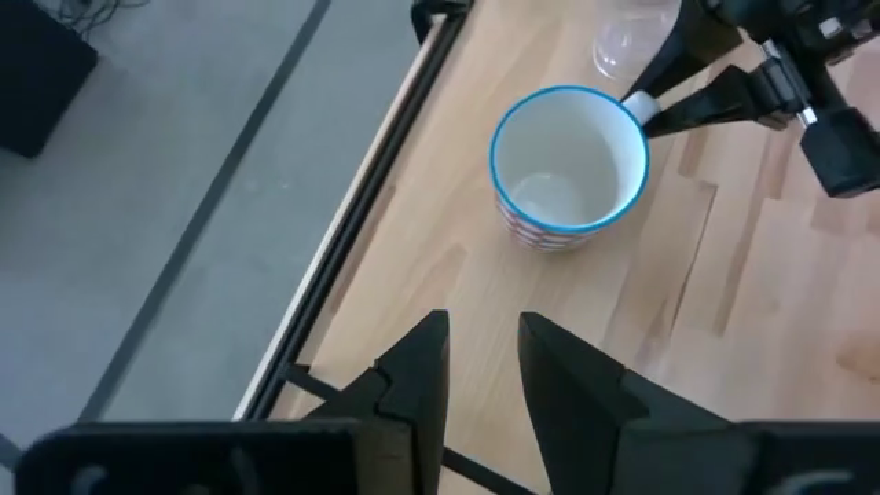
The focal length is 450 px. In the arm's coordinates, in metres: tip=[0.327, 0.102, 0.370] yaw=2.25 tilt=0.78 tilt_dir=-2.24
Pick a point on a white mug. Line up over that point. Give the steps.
White mug: pixel (569, 153)
Spot straight below the gripper: (527, 404)
Offset right in the picture ≈ 0.040 m
Offset up in the picture ≈ 0.142 m
Picture right, in the arm's axes = (cos(yaw), sin(yaw)) = (cos(2.25), sin(2.25)) = (-0.628, 0.778)
Picture up, in the arm's axes = (-sin(yaw), cos(yaw)) = (-0.778, -0.628)
Move = offset right * picture right + offset up * picture up = 0.040 * (-0.628, 0.778) + 0.142 * (-0.778, -0.628) = (-0.136, -0.058) m
Target = tip + move = (0.327, 0.102) + (-0.136, -0.058) = (0.191, 0.044) m
Length of the move = sqrt((-0.136)^2 + (-0.058)^2) = 0.148 m
Lined up before the move (within 0.02 m)? 0.148 >= 0.02, so no
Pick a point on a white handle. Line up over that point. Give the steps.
White handle: pixel (640, 103)
Spot straight below the gripper: (527, 404)
Offset right in the picture ≈ 0.083 m
Offset up in the picture ≈ 0.162 m
Picture right, in the arm's axes = (cos(yaw), sin(yaw)) = (cos(2.25), sin(2.25)) = (-0.628, 0.778)
Picture up, in the arm's axes = (-sin(yaw), cos(yaw)) = (-0.778, -0.628)
Move = offset right * picture right + offset up * picture up = 0.083 * (-0.628, 0.778) + 0.162 * (-0.778, -0.628) = (-0.178, -0.037) m
Target = tip + move = (0.327, 0.102) + (-0.178, -0.037) = (0.149, 0.065) m
Length of the move = sqrt((-0.178)^2 + (-0.037)^2) = 0.182 m
Lined up before the move (within 0.02 m)? 0.182 >= 0.02, so no
